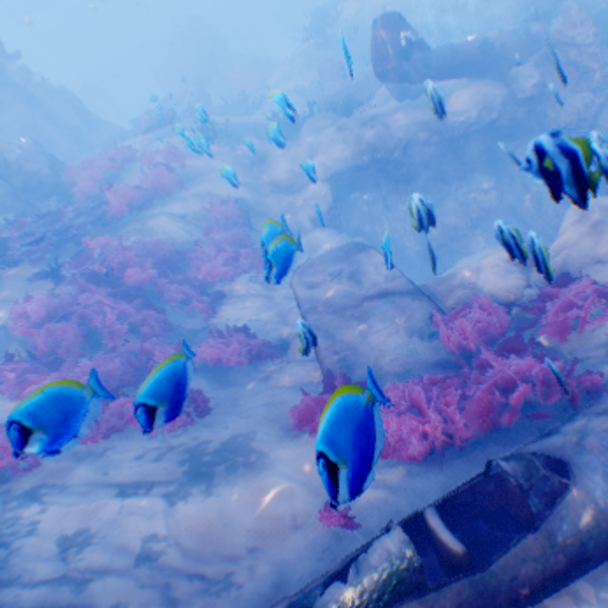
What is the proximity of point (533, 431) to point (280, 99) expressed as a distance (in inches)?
197

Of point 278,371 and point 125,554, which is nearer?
point 125,554

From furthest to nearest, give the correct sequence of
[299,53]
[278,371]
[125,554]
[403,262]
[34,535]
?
[299,53]
[403,262]
[278,371]
[34,535]
[125,554]

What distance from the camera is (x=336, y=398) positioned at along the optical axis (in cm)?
233

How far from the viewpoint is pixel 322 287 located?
10047mm

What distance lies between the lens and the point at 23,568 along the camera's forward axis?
20.2 ft

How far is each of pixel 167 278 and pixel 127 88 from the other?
48712mm

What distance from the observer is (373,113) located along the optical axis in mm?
18714

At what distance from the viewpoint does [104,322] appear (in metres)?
12.2

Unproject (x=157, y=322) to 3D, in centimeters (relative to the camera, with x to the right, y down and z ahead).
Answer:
(-313, 42, 1282)

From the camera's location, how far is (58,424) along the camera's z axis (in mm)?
3057

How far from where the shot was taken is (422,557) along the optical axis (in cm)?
543

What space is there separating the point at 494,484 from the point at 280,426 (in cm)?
362

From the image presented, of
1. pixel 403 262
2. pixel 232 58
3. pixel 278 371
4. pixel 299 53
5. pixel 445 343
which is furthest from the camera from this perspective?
pixel 232 58

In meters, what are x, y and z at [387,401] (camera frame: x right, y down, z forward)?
(0.40, 0.45, 2.57)

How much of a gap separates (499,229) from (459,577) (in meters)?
3.06

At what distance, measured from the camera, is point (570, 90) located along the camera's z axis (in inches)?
610

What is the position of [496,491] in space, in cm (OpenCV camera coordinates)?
(191, 184, 530)

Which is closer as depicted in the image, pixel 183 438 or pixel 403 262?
pixel 183 438

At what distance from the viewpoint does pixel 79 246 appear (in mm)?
15598

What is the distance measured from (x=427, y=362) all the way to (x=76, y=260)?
906 centimetres

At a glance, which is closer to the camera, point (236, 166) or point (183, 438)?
point (183, 438)

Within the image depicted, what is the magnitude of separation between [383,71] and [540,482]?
45.7 feet
